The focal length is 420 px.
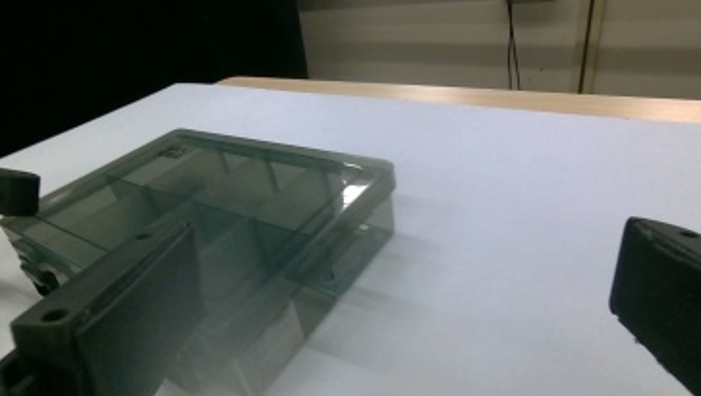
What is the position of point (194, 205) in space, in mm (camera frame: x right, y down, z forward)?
(-89, 5, 241)

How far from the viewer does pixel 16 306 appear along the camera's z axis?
0.255 meters

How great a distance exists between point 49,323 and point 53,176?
1.458 ft

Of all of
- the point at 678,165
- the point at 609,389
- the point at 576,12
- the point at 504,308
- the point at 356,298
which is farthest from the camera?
the point at 576,12

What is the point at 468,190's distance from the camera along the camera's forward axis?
0.278m

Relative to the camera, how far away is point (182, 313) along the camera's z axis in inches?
3.27

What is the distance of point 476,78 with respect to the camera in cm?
150.7

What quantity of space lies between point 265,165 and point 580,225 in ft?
0.637

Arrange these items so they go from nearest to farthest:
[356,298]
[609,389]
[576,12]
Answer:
1. [609,389]
2. [356,298]
3. [576,12]

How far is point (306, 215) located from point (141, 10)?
38.55 inches

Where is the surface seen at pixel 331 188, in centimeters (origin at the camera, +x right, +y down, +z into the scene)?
(-1.0, -0.5, 23.3)

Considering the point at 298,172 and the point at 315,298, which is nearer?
the point at 315,298

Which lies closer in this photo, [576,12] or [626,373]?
[626,373]

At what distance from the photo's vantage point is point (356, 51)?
1.669 metres

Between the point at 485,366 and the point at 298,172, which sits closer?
the point at 485,366

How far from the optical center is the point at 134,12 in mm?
953

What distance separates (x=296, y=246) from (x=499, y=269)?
104 millimetres

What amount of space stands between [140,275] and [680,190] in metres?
0.288

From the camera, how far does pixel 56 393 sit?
2.24 inches

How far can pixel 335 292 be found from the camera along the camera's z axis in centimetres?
20.8

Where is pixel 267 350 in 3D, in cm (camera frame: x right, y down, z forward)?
(-3.4, 6.2, 17.1)

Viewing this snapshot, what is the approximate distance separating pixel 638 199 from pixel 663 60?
1.324 meters

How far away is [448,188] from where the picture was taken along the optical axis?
0.935ft
